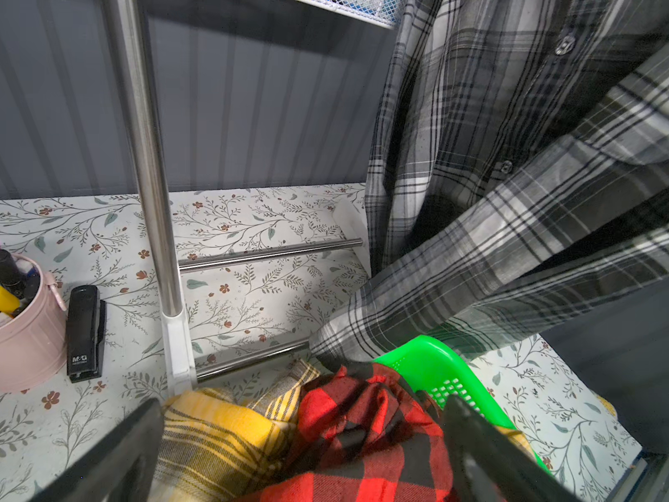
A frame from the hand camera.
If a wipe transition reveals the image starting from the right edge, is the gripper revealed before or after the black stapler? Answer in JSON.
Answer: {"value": "before"}
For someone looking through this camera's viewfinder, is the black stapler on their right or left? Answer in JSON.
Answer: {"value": "left"}
